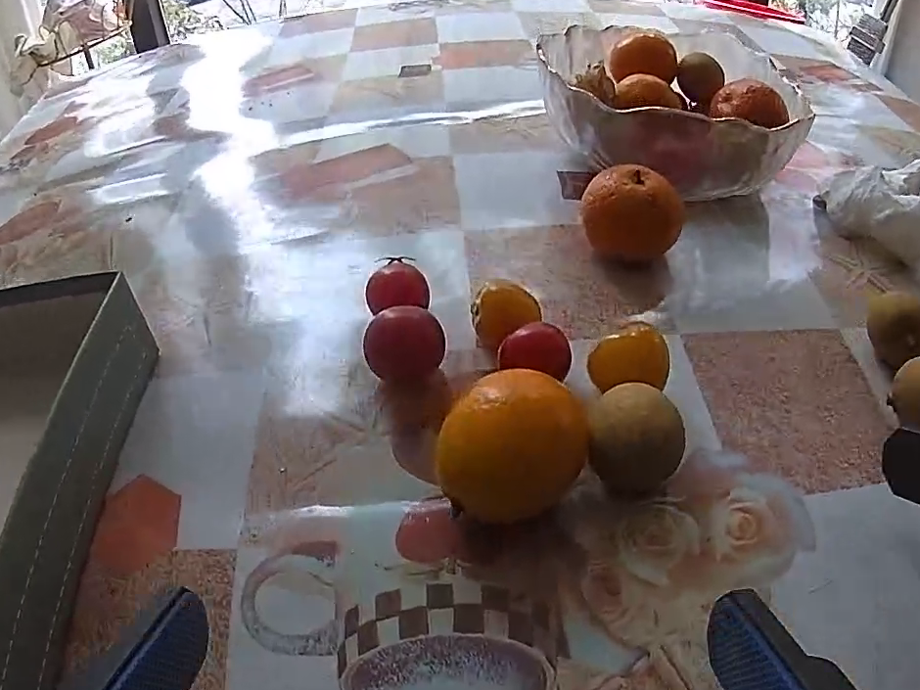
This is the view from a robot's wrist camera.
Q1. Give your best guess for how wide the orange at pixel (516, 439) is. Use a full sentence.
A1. In reality, the orange at pixel (516, 439) is 3.6 cm wide.

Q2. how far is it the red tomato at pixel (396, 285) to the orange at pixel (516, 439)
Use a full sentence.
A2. The orange at pixel (516, 439) lies at a distance from the red tomato at pixel (396, 285) of about 7.5 cm.

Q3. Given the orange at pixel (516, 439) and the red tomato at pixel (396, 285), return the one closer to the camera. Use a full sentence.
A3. Out of the orange at pixel (516, 439) and the red tomato at pixel (396, 285), closest to the camera is the orange.

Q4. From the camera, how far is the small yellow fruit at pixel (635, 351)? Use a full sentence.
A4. The estimated depth of the small yellow fruit at pixel (635, 351) from the camera is 15.5 cm.

